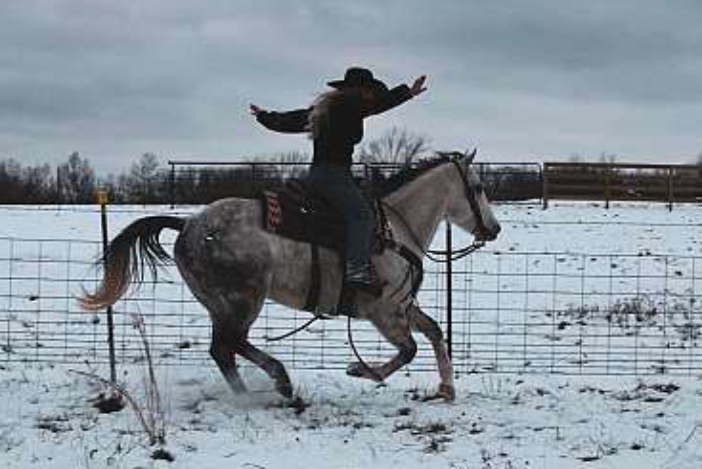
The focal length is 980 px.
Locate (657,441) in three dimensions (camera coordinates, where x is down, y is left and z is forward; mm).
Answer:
(1472, -2178, 6961)

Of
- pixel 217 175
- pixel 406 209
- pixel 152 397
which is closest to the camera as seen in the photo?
pixel 152 397

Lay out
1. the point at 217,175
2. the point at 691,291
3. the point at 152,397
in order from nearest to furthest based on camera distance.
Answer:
the point at 152,397 < the point at 691,291 < the point at 217,175

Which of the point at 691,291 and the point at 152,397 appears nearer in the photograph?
the point at 152,397

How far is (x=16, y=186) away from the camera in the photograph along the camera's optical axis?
5504 centimetres

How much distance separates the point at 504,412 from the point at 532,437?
0.86 m

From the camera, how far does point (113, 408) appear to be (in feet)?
25.0

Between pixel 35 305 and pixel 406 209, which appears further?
pixel 35 305

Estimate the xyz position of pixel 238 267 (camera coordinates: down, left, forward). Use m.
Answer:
(0.27, 0.94, 8.06)

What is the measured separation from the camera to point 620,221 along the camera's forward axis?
25.9 metres

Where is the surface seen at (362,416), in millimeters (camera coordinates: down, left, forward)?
(1468, -92, 7833)

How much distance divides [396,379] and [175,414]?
2742 millimetres

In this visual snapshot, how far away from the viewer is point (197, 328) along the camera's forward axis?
506 inches

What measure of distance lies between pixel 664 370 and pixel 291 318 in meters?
5.34

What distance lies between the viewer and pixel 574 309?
14638 millimetres

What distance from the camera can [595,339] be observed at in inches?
499

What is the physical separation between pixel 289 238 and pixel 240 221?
0.46m

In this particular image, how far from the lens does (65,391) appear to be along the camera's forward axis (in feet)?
27.5

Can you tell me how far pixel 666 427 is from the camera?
7.37m

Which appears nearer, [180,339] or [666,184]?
[180,339]

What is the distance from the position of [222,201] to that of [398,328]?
198 centimetres

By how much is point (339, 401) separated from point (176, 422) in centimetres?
164

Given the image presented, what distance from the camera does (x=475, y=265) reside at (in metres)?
19.1
